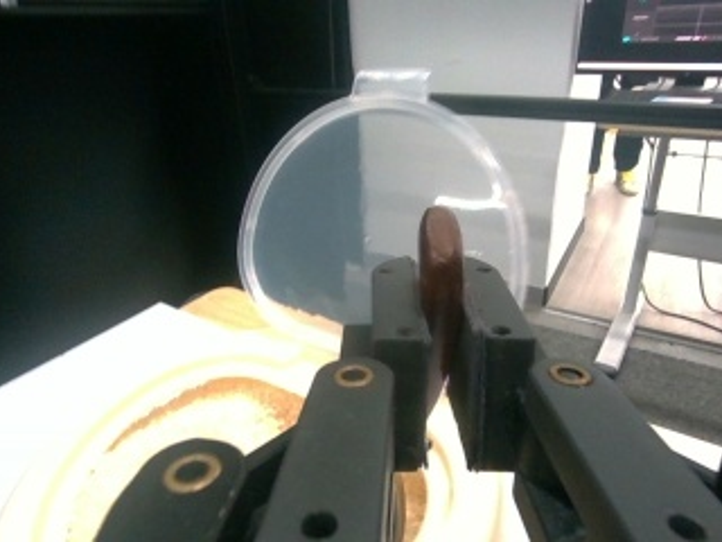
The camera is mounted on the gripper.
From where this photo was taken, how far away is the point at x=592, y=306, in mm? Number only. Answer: 1851
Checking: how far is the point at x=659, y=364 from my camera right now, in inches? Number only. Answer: 60.1
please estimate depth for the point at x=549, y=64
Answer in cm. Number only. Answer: 150.8
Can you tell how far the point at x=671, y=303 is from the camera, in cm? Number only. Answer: 179.7
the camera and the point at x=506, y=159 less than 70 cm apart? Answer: no
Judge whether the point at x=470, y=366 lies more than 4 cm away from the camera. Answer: yes
